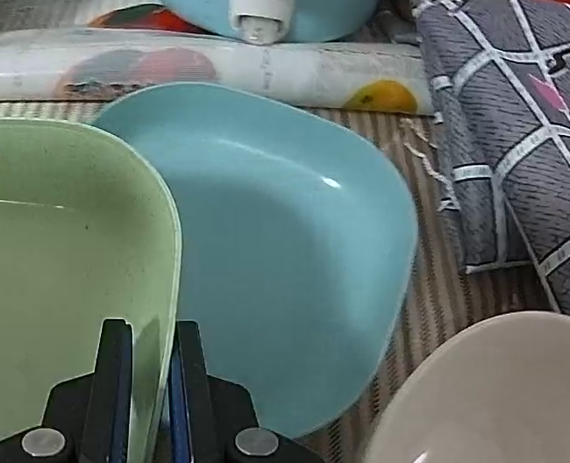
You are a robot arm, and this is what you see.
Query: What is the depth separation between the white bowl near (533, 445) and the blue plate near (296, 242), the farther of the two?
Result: 0.048 m.
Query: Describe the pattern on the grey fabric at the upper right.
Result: The grey fabric has pale crisscrossing bands with small touches of pink.
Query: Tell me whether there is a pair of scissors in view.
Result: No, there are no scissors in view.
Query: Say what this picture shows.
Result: A black gripper is at the edge of a light green dish, with a light blue plate behind it, an off-white rounded dish at the lower right, and patterned fabric and a fruit-printed roll nearby on a striped surface.
